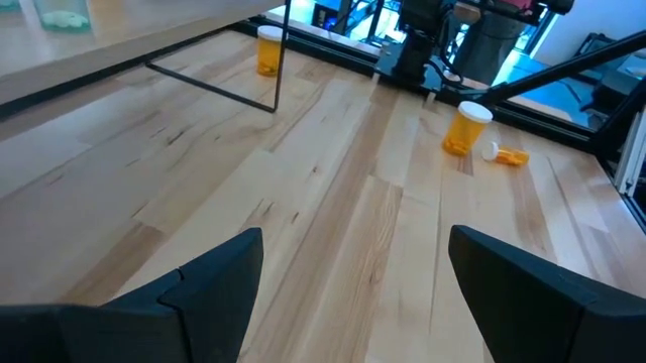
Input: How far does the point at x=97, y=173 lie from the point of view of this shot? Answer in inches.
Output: 11.6 in
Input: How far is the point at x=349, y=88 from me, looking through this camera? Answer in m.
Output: 0.555 m
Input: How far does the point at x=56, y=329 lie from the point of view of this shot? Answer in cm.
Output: 3.6 cm
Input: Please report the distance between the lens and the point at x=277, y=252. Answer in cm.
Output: 27.6 cm
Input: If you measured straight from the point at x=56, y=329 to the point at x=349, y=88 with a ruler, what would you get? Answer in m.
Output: 0.554 m
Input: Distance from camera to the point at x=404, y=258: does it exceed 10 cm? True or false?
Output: true
